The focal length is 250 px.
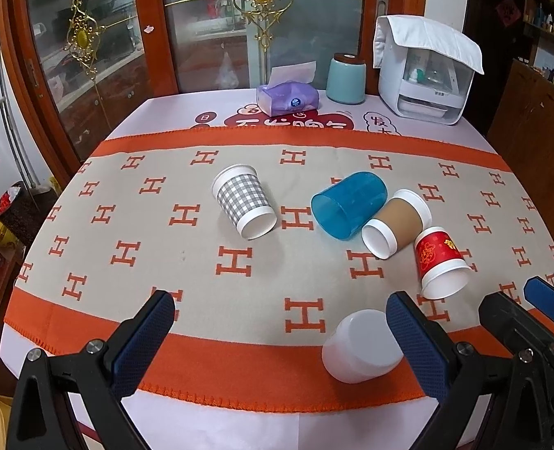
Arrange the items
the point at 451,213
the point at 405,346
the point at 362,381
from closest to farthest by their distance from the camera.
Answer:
the point at 405,346 → the point at 362,381 → the point at 451,213

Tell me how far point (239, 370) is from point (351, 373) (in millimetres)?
119

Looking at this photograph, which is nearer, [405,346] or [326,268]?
[405,346]

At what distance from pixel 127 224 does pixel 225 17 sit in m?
0.645

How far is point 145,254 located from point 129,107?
1.826 metres

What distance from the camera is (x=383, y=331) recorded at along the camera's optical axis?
177 mm

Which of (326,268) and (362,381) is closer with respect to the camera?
(362,381)

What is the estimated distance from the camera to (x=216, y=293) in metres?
0.294

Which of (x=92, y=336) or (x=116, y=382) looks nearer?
(x=116, y=382)

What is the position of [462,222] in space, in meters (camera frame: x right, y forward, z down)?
(0.325, 0.357, -0.003)

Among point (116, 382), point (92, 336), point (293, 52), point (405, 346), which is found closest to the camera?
point (116, 382)

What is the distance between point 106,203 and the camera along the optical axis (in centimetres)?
39.5

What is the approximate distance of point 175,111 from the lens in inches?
24.45

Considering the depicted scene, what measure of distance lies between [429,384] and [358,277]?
246mm

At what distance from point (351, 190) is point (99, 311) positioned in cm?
37.9

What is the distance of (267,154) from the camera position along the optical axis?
18.47 inches

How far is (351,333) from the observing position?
0.584ft

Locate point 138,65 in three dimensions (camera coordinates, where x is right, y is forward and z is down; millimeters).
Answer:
(-1143, 1537, -1303)

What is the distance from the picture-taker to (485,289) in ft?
0.906

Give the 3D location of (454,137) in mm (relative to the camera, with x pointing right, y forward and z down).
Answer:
(498, 549, -245)

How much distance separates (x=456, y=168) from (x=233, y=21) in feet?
2.369

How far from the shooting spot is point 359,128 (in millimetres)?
540

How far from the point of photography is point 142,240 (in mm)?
343
